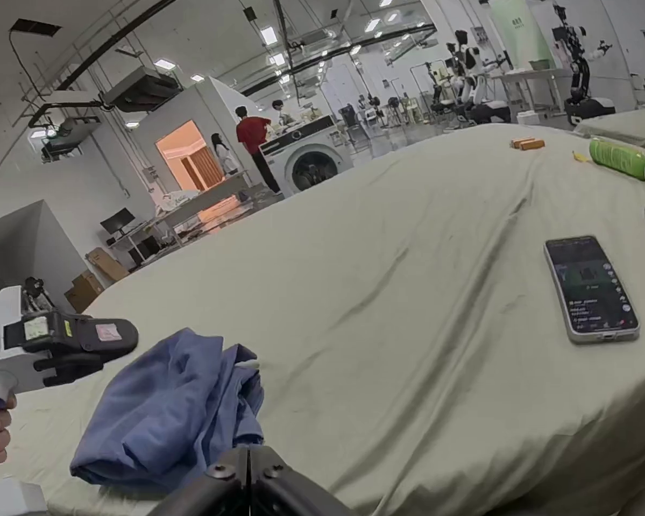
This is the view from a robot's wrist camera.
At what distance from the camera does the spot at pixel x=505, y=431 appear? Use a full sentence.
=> The distance between the camera and the spot at pixel x=505, y=431 comes out to 0.17 m.
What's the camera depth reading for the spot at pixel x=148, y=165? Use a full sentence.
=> From the look of it, the spot at pixel x=148, y=165 is 6.60 m from the camera.
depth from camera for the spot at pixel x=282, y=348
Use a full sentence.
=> From the viewpoint of this photo, the spot at pixel x=282, y=348 is 0.34 m away.
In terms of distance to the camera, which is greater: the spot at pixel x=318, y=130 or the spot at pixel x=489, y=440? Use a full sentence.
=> Checking the spot at pixel x=318, y=130 against the spot at pixel x=489, y=440, the farther from the camera turns out to be the spot at pixel x=318, y=130.
